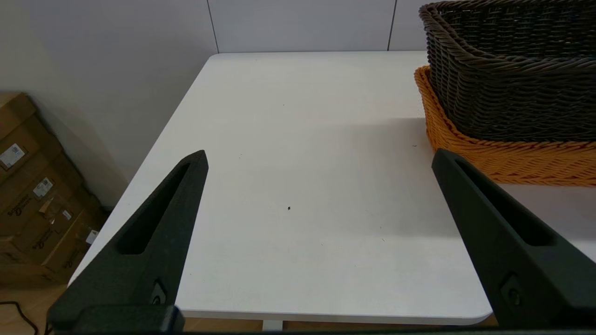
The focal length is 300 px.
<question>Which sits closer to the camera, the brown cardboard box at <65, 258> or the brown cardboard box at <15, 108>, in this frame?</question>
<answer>The brown cardboard box at <15, 108>.</answer>
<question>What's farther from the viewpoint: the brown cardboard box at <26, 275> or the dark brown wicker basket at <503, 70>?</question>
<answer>The brown cardboard box.</answer>
